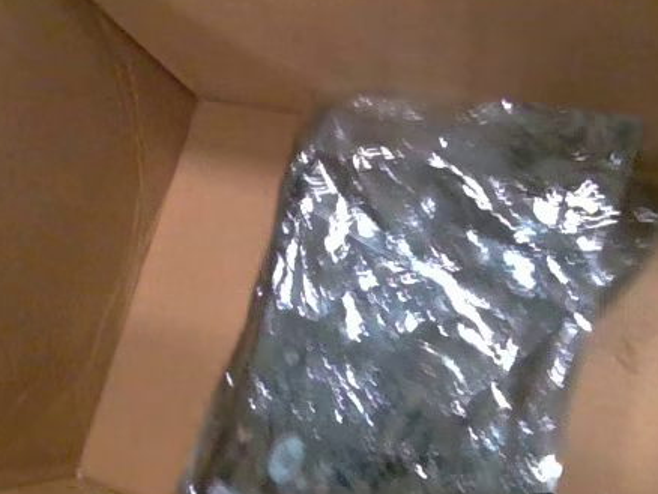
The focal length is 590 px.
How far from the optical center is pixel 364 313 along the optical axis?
0.270 m

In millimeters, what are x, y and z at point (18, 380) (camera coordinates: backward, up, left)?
(-275, -65, 150)

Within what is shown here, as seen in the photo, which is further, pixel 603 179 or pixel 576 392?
pixel 576 392

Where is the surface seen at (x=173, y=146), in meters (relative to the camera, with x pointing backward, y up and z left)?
(-0.344, 0.059, 0.091)

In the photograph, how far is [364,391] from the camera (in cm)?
26.3

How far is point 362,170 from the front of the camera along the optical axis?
281 mm

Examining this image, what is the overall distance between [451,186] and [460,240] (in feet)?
0.080

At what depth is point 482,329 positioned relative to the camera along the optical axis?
0.831 ft

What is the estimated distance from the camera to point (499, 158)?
25.8 cm

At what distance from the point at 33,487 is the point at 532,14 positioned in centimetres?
31.0

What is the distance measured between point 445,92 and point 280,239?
0.105m

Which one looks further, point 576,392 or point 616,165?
point 576,392

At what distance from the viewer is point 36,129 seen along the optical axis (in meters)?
0.254

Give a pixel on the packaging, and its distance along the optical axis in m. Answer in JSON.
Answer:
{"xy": [428, 361], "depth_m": 0.257}

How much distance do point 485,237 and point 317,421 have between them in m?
0.111

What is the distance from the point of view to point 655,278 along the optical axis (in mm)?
272

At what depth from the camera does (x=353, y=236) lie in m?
0.275

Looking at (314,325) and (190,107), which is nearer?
(314,325)
